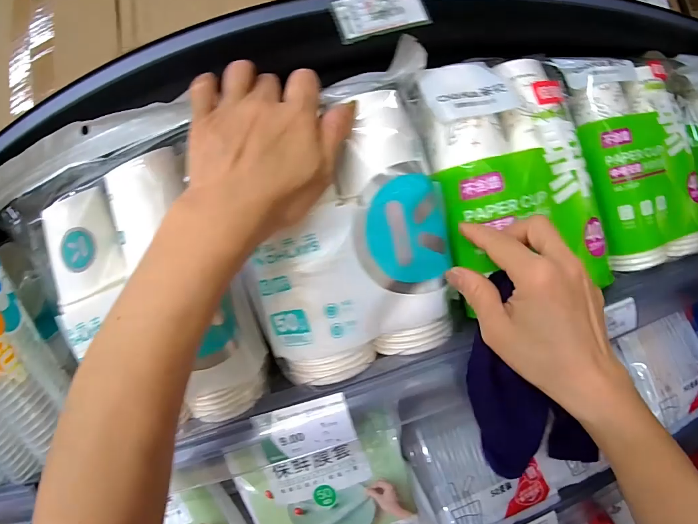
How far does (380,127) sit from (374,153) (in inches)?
0.73

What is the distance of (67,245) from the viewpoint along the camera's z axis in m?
0.237

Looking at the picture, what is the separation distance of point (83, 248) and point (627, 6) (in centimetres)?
48.5

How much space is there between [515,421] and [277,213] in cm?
20.8

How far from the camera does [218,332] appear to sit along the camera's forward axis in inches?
10.66

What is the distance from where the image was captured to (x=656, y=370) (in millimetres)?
387

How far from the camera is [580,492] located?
35.2cm

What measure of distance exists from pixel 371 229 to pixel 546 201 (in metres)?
0.136

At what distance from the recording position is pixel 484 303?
0.788ft

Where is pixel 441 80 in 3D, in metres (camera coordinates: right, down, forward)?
(0.064, -0.139, 0.286)

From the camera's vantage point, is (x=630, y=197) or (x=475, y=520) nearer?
(x=630, y=197)

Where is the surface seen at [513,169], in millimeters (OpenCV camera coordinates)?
(116, -71, 278)

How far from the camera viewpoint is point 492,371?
0.249m

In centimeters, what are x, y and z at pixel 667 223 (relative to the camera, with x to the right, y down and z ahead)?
(30.1, -5.0, 31.0)

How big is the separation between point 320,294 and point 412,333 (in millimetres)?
78

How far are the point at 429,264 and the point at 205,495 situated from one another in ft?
0.972

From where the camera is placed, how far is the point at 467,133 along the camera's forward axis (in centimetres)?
28.8

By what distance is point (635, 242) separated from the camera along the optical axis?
0.321 metres

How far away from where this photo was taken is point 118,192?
24.5 cm
